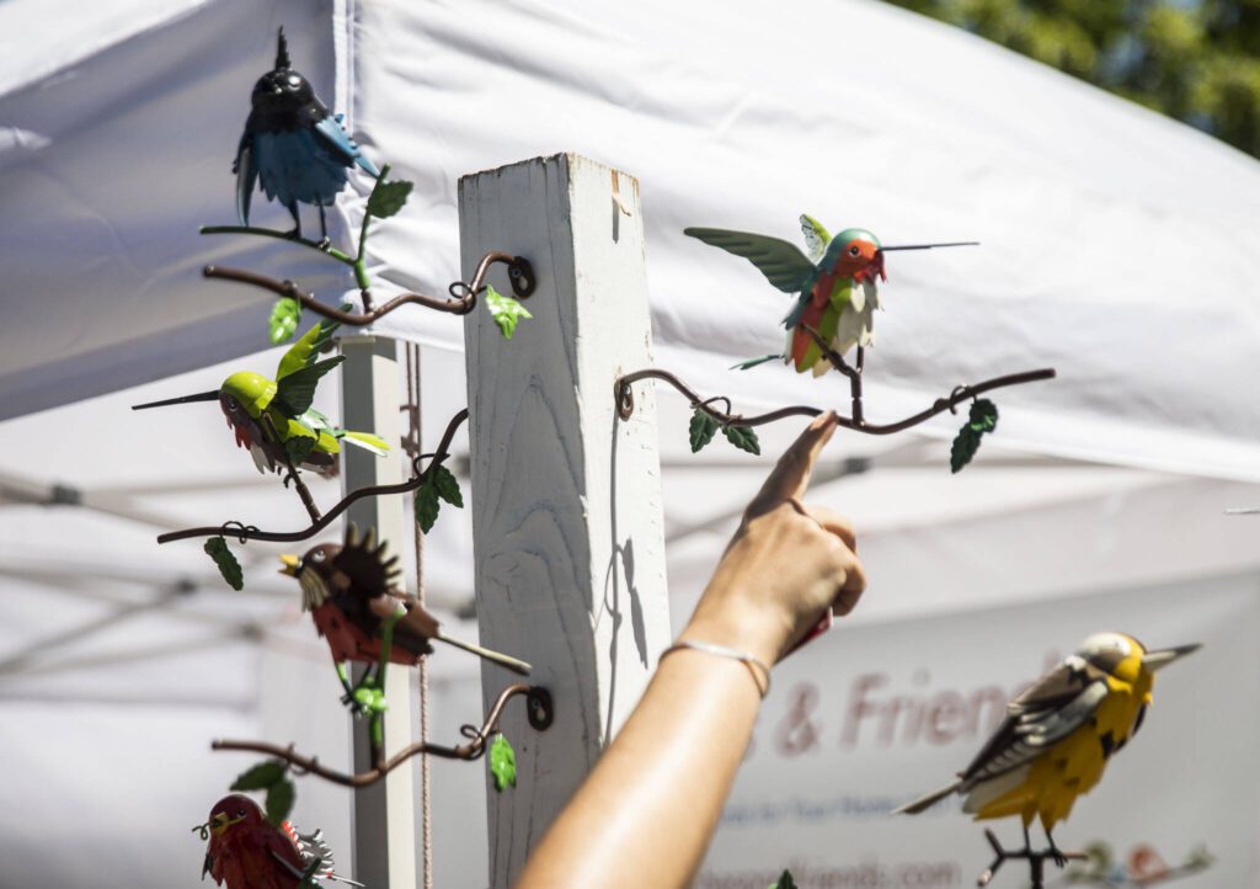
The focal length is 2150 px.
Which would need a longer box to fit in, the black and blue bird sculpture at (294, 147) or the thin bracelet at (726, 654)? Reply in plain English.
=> The black and blue bird sculpture is bigger in reality.
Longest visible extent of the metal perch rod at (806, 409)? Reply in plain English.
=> 0.3 meters end to end.
